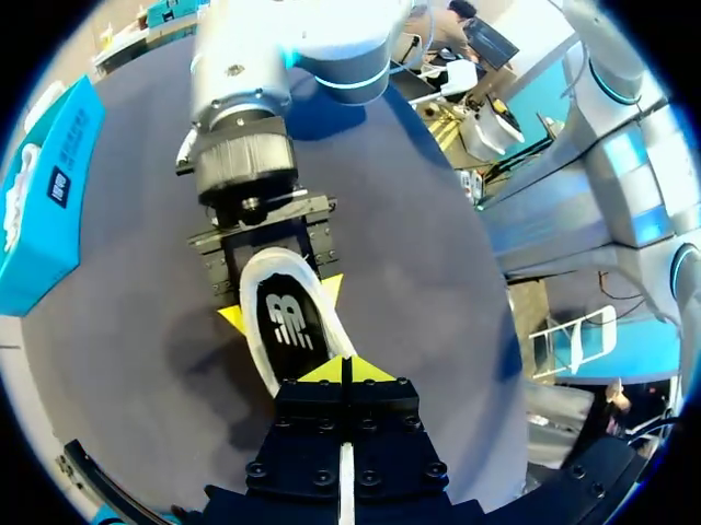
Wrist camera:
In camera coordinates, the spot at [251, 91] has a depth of 128 mm.
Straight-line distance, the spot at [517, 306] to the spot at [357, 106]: 1795 mm.
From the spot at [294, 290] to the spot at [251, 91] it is 179 mm.
